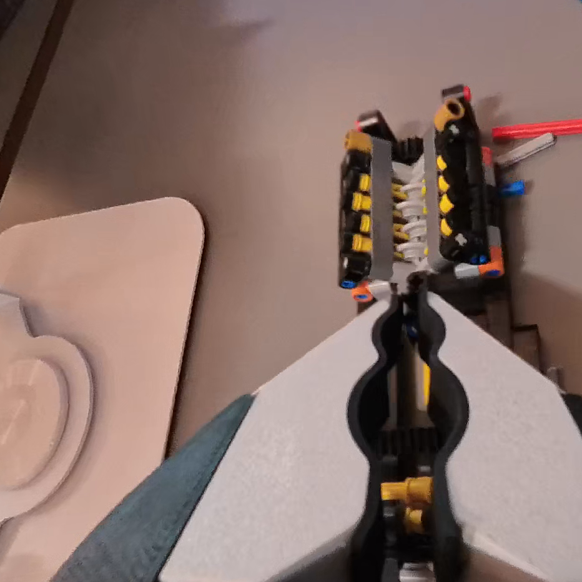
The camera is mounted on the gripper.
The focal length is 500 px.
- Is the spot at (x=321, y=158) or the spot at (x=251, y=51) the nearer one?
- the spot at (x=321, y=158)
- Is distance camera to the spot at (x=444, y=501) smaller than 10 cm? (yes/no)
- yes
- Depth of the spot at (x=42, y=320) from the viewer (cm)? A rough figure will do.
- 30 cm
